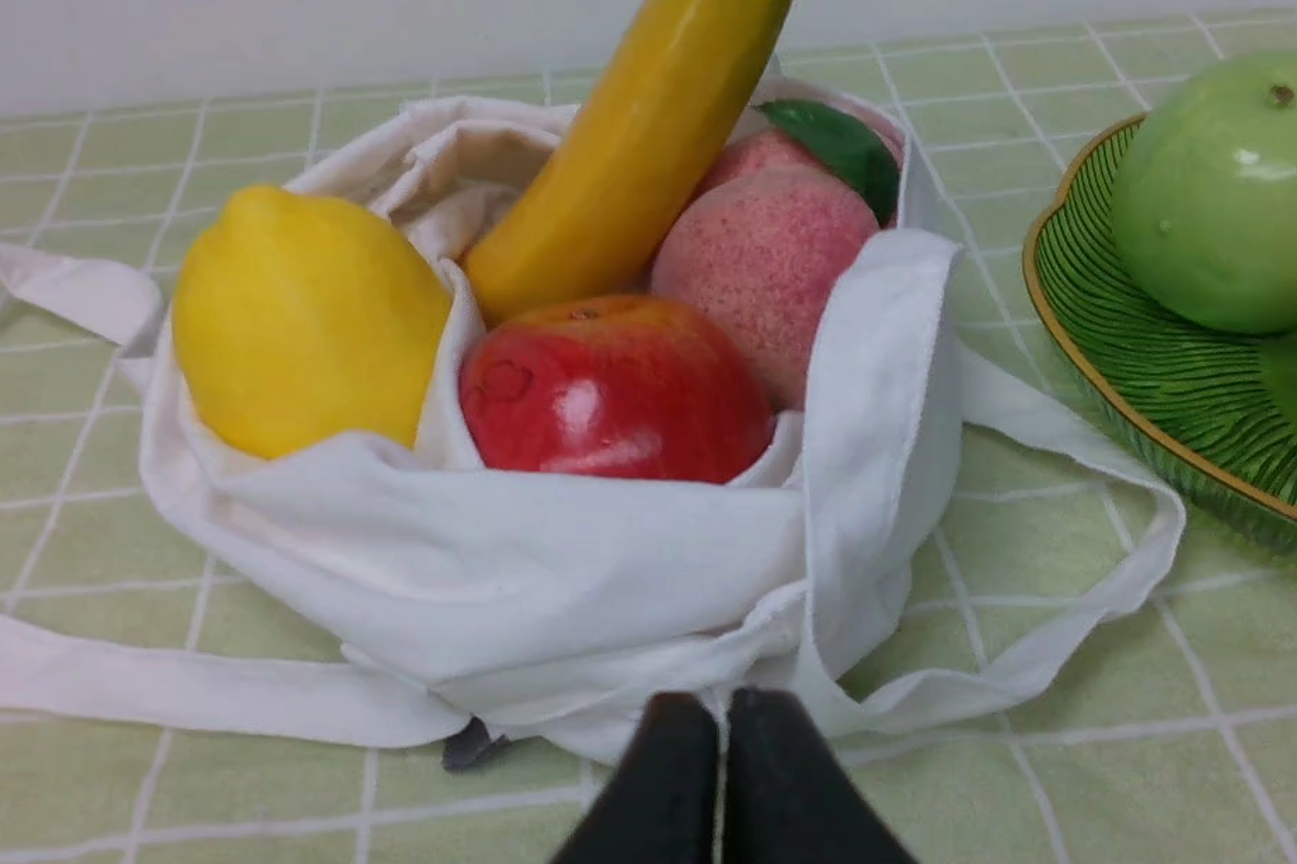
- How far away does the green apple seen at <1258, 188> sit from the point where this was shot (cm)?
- Maybe 34.0 cm.
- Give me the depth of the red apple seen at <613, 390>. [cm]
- Around 25.2 cm.
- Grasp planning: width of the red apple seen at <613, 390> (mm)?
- Roughly 66 mm.
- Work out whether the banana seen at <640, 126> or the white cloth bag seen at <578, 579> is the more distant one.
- It's the banana.
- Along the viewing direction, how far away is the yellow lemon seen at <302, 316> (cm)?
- About 27.1 cm from the camera.
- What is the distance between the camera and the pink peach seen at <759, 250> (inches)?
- Looks like 11.6 in.
